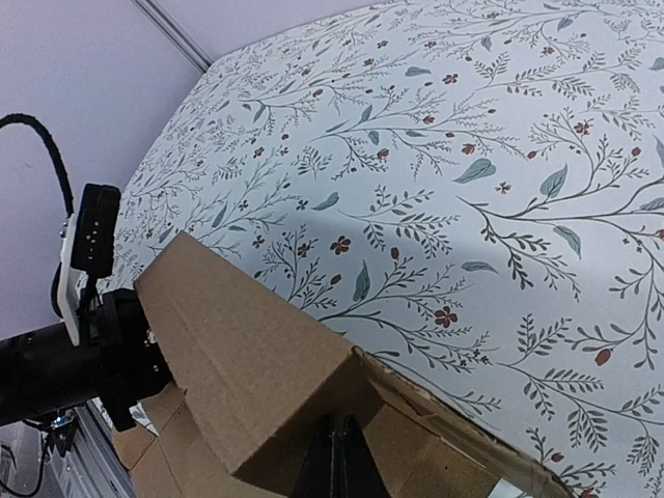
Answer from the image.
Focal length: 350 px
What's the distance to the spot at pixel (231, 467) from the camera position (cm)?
7.7
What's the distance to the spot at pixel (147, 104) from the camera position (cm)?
68.0
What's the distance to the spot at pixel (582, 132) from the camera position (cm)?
21.5
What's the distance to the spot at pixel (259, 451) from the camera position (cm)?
8.0
